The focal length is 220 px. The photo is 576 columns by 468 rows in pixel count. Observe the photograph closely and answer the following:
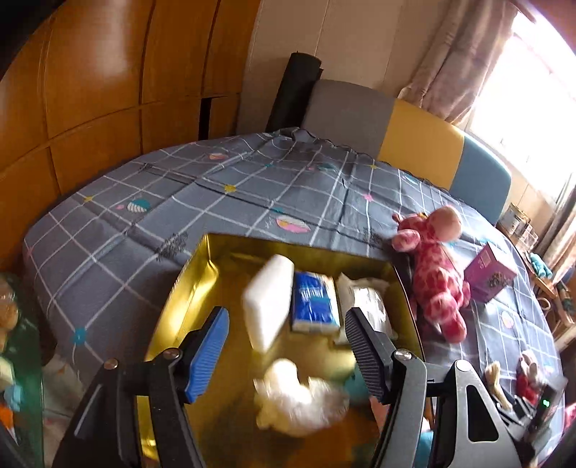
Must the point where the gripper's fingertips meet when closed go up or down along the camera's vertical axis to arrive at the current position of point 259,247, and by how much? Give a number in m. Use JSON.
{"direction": "up", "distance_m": 0.039}

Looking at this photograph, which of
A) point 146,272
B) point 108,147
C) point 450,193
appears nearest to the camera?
point 146,272

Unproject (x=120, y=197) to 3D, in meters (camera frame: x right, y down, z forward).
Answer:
(-0.379, -0.121, 0.391)

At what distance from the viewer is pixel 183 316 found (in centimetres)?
23.6

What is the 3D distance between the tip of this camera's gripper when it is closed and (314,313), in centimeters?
11.8

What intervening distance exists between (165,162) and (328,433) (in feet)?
2.31

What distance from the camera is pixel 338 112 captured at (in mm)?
833

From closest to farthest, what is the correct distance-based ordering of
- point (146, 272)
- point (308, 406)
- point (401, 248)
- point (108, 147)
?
point (308, 406) → point (146, 272) → point (401, 248) → point (108, 147)

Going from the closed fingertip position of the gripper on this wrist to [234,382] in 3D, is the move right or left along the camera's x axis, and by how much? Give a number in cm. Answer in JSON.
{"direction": "left", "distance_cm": 5.3}

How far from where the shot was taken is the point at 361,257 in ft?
0.98

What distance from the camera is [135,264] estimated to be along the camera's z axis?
277 millimetres

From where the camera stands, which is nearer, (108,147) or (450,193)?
(108,147)

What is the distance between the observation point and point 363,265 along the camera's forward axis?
30.5 cm

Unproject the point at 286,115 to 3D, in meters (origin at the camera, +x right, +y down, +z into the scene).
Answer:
(-0.001, -0.675, 0.957)

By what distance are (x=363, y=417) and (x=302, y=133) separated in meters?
1.00

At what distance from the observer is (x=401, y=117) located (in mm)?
746

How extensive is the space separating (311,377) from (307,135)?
3.075 ft

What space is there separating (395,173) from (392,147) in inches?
8.75

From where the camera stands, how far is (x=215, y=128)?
1.03 meters

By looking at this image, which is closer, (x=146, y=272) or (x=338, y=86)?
(x=146, y=272)

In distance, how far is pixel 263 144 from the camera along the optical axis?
740 mm

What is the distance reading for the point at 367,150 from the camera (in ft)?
2.81

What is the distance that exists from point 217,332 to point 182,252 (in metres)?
0.26

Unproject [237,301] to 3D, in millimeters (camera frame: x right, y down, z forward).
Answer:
(-63, 65, 273)

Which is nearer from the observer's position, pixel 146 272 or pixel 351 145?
pixel 146 272

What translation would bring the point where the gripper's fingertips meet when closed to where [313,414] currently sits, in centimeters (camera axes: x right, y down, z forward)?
(2.4, 10.7, 2.2)

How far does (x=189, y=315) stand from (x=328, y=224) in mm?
304
